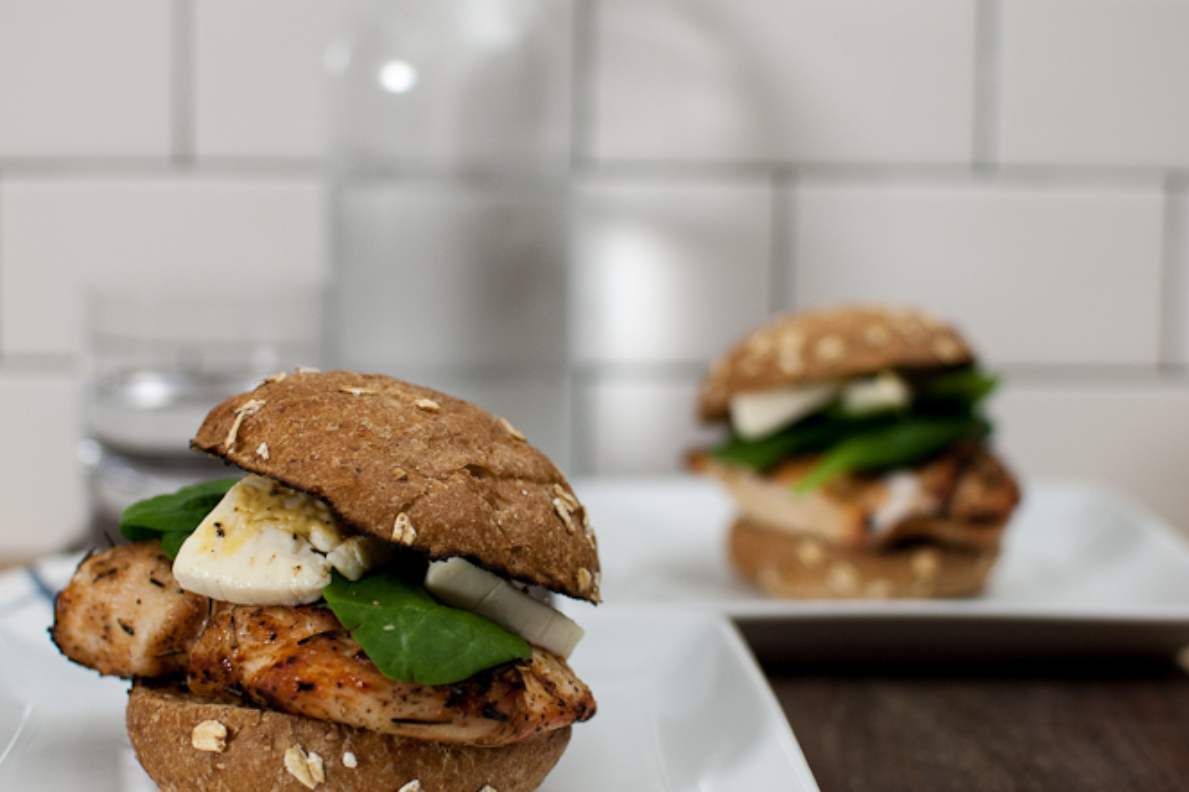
In the real world, how long is the grilled chicken breast near 295,660? Give it in cm. Digits only. 12
the depth at the grilled chicken sandwich near 348,613? Give it in cm. Digits only. 33
What length does the top bun half near 415,472 have? Give it in cm. Digits only. 9
